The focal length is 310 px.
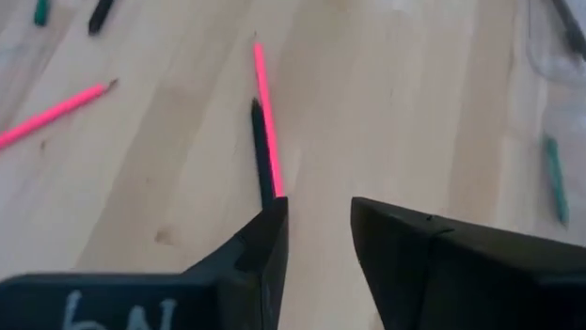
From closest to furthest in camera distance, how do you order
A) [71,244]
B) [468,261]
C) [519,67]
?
[468,261]
[71,244]
[519,67]

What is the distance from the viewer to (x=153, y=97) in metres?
0.267

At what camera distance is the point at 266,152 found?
10.45 inches

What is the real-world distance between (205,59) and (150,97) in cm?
6.0

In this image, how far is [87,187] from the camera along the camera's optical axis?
24.0cm

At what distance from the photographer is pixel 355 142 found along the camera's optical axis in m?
0.283

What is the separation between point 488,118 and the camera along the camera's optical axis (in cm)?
31.2

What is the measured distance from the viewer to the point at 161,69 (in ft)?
0.903

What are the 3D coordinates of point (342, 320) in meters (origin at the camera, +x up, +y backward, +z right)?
(-0.123, -0.241, 0.040)

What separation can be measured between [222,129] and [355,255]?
0.515 feet

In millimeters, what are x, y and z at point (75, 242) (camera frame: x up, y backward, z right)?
(-58, -229, -164)

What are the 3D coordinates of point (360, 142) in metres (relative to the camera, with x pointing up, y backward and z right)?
(0.021, -0.284, 0.063)

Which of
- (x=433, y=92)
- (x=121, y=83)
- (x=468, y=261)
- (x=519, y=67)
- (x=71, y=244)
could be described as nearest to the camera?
(x=468, y=261)

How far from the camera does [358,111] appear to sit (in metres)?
0.293

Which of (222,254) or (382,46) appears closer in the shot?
(222,254)

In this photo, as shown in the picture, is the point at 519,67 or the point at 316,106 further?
the point at 519,67

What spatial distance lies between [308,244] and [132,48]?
9.29 inches

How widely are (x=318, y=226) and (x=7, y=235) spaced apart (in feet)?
0.772

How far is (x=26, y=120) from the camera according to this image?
247 mm

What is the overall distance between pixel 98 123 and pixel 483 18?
0.415 meters

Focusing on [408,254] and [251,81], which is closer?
[408,254]

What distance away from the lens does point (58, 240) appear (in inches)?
8.97

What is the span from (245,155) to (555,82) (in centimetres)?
35.1
